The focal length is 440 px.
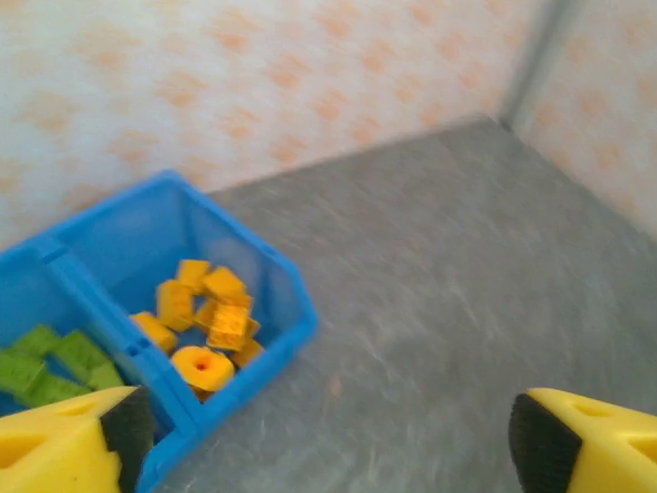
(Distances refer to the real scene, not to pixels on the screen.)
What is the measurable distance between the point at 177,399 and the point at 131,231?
22.2 centimetres

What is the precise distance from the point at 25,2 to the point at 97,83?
9.3 cm

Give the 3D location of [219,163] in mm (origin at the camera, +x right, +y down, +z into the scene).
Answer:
(-156, -119, 632)

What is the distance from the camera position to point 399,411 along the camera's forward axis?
1.482 ft

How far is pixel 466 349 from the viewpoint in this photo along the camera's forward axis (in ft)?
1.668

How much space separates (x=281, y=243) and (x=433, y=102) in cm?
39.1

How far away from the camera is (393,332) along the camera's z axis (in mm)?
514

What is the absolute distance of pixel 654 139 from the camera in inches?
26.62

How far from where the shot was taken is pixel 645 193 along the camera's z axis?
713 mm

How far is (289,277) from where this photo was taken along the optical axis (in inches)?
16.68

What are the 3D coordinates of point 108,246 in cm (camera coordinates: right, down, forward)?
(-24.0, 0.0, 47.6)

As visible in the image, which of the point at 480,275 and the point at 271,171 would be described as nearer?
the point at 480,275

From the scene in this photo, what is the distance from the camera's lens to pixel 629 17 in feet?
2.145

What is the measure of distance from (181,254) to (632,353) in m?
0.564

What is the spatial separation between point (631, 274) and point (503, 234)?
182mm

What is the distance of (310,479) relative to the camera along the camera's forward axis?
15.81 inches

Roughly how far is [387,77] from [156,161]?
1.200 ft

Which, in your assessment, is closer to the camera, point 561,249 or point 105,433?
point 105,433

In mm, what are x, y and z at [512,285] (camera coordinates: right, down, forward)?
(242, 51, 580)

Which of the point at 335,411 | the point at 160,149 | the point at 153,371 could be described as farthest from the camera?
the point at 160,149

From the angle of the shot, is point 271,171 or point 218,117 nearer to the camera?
point 218,117

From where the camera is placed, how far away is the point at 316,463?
0.412 m

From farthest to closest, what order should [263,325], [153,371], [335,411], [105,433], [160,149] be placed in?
[160,149], [263,325], [335,411], [153,371], [105,433]
